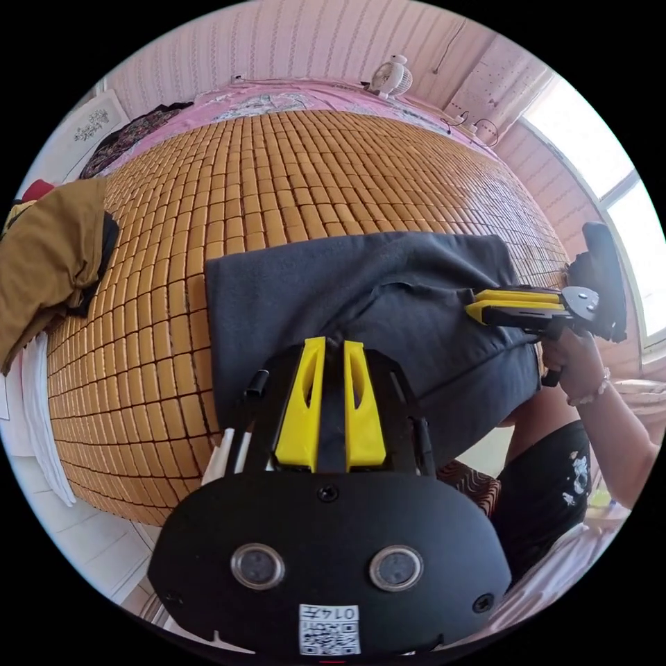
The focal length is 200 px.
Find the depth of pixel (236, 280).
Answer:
169 mm
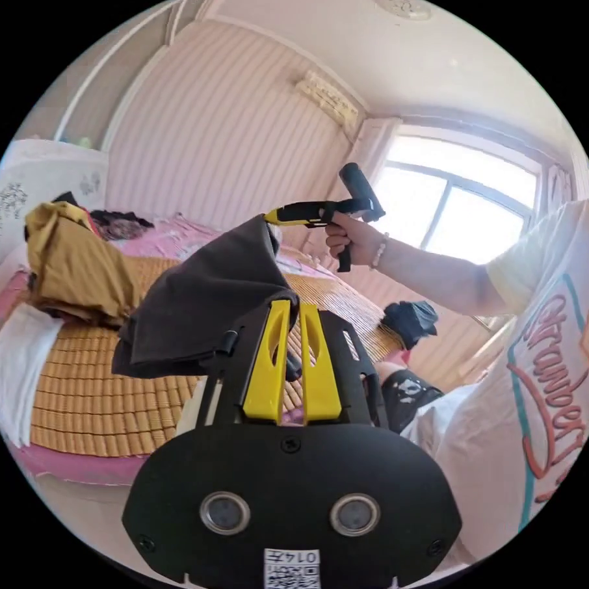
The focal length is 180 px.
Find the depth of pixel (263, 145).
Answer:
1641 mm
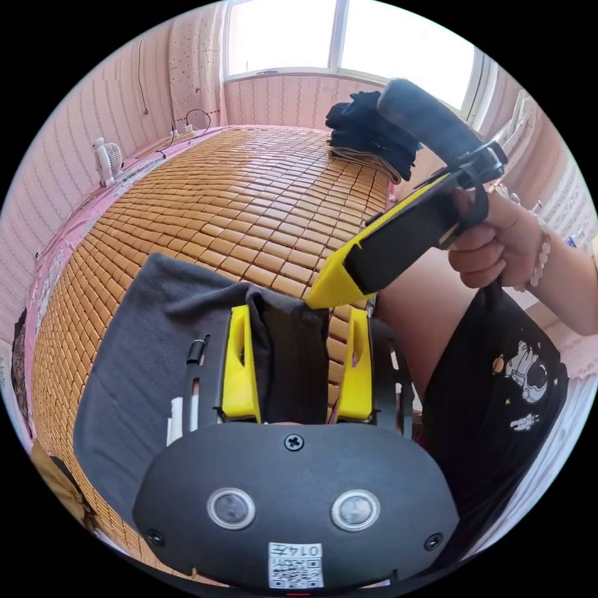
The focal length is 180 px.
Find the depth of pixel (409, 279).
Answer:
200 mm
